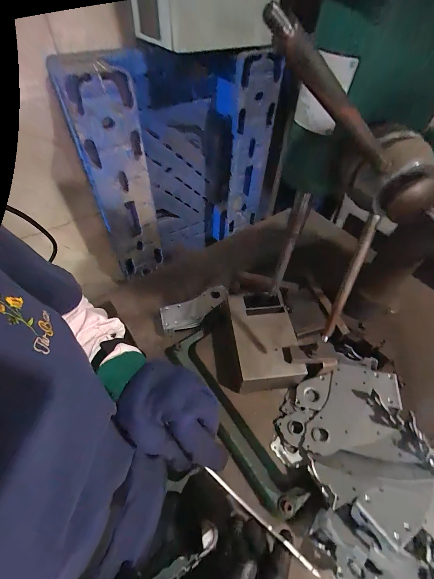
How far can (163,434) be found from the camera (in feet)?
0.95

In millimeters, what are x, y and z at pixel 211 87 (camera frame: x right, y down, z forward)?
(-15, -568, 743)

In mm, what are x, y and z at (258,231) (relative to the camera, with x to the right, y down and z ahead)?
(141, -197, 890)

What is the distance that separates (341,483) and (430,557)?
126 mm

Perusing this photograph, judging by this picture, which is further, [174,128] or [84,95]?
[174,128]

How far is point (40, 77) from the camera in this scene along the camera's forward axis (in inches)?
23.48

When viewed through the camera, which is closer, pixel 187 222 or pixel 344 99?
pixel 344 99

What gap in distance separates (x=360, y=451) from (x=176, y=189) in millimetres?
881

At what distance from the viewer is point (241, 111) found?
2.475ft

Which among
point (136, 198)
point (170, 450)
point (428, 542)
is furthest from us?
point (136, 198)

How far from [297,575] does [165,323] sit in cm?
49.0

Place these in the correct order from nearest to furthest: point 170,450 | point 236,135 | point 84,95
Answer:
1. point 170,450
2. point 84,95
3. point 236,135

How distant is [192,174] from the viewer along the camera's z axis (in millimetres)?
921

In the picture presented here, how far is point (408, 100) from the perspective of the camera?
31.4 centimetres

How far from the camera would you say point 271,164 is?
888 millimetres

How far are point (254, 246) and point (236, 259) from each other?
7.5 centimetres

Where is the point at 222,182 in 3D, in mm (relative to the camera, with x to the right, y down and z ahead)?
(19, -389, 965)

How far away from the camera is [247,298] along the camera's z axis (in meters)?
0.56

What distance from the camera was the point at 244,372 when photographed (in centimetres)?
46.0

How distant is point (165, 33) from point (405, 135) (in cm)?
60.4

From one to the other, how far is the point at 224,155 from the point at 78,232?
0.57 metres

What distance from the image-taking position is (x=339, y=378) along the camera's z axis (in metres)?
0.49

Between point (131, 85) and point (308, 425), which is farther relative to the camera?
point (131, 85)
